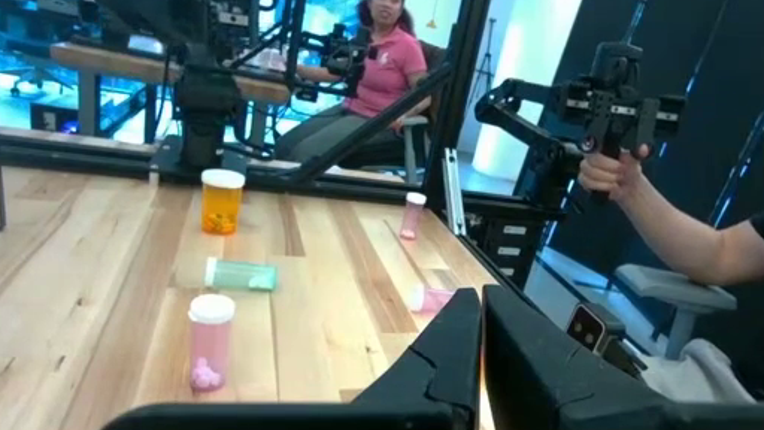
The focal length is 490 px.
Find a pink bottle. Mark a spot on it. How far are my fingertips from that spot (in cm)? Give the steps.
Where the fingertips would meet: pixel (478, 308), depth: about 11.0 cm
Pink bottle: pixel (211, 306), depth: about 31.6 cm
Forward = object depth - fingertip depth = 31.6 - 11.0 = 20.6 cm
Right of the fingertips: about -15.6 cm
Down from the fingertips: about 3.5 cm
Total distance = sqrt(forward^2 + right^2 + down^2) = sqrt(20.6^2 + (-15.6)^2 + 3.5^2) = 26.1 cm
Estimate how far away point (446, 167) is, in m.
0.794
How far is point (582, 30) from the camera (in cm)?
327.3
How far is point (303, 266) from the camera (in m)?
0.531
